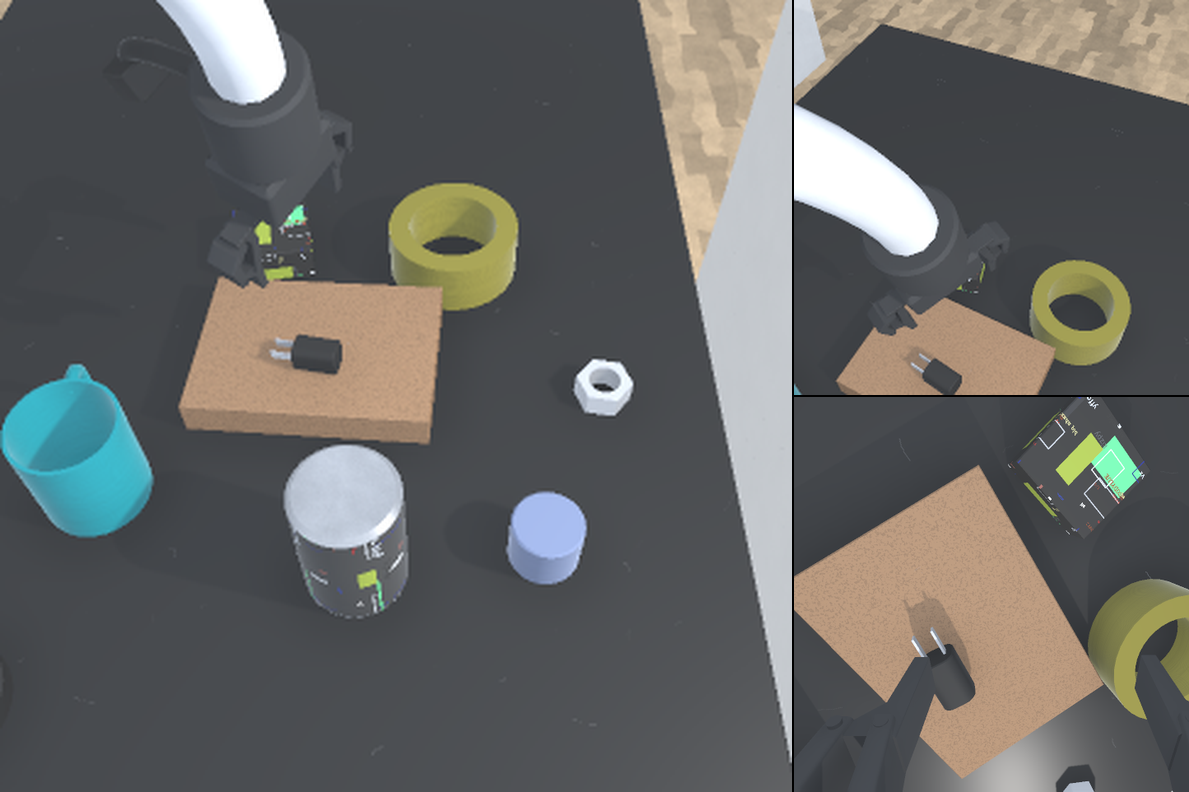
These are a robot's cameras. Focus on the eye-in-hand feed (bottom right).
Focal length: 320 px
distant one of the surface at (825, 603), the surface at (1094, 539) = the surface at (1094, 539)
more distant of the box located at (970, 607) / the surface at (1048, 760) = the surface at (1048, 760)
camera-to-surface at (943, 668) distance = 20.3 centimeters
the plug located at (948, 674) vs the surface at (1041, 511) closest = the plug located at (948, 674)
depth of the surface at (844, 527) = 22.4 centimeters
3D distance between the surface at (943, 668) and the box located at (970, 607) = 4.4 centimeters
